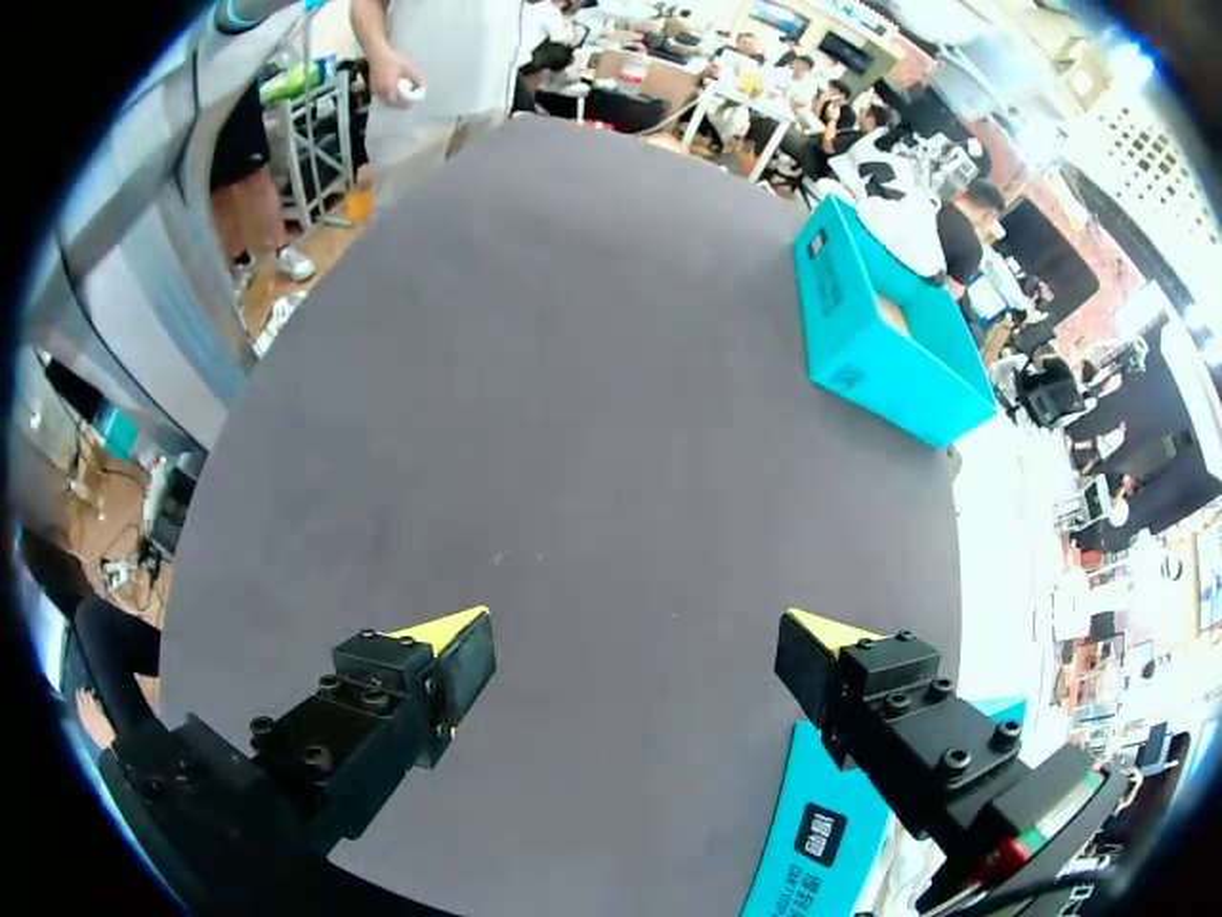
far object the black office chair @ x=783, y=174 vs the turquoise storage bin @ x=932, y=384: black office chair
